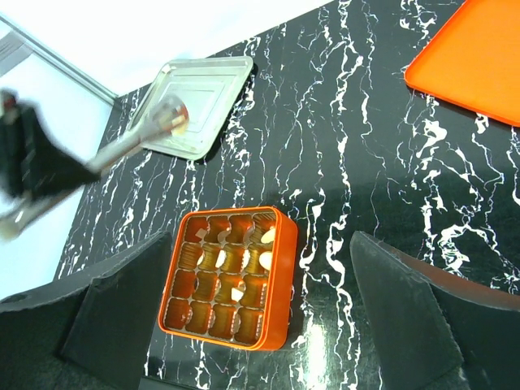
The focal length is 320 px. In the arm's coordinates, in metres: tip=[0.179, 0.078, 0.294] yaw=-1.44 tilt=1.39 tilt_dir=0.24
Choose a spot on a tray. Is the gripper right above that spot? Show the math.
Tray: pixel (468, 67)
Going straight down, the gripper lands at: (391, 314)
Error right in the picture ≈ 0.159 m
Error up in the picture ≈ 0.304 m
Picture right, in the arm's axes = (cos(yaw), sin(yaw)) = (cos(-1.44), sin(-1.44)) = (0.130, -0.991)
Picture up, in the arm's axes = (-sin(yaw), cos(yaw)) = (0.991, 0.130)
Move = error right × picture right + error up × picture up = 0.159 × (0.130, -0.991) + 0.304 × (0.991, 0.130) = (0.322, -0.118) m
New position = tip + move = (0.179, 0.078) + (0.322, -0.118) = (0.501, -0.040) m
Distance to move = √(0.322² + (-0.118)²) = 0.343 m
Lined up (within 0.02 m)? 0.343 ≥ 0.02, so no
